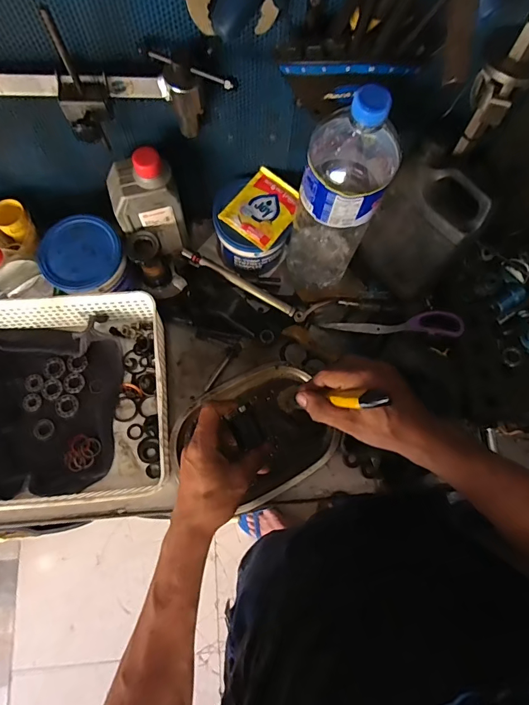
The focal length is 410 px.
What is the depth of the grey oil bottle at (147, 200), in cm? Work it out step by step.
Edge pixels: (138, 147), (169, 254)
Real size parallel to the image plane ≈ 14.2 cm
Apparent size = √((169 − 138)² + (254 − 147)²) = 111 px
Depth = focal length × real size / apparent size = 410 × 14.2 / 111 = 52.5 cm
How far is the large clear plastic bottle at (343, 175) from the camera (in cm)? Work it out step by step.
Edge pixels: (389, 91), (291, 280)
Real size parallel to the image plane ≈ 24.7 cm
Apparent size = √((389 − 291)² + (280 − 91)²) = 213 px
Depth = focal length × real size / apparent size = 410 × 24.7 / 213 = 47.5 cm
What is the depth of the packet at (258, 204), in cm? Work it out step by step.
Edge pixels: (286, 182), (240, 236)
Real size parallel to the image plane ≈ 9.3 cm
Apparent size = √((286 − 240)² + (236 − 182)²) = 71 px
Depth = focal length × real size / apparent size = 410 × 9.3 / 71 = 53.7 cm
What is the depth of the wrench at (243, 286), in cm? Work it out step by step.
Edge pixels: (182, 250), (304, 319)
Real size parallel to the image plane ≈ 20.0 cm
Apparent size = √((304 − 182)² + (319 − 250)²) = 140 px
Depth = focal length × real size / apparent size = 410 × 20.0 / 140 = 58.6 cm
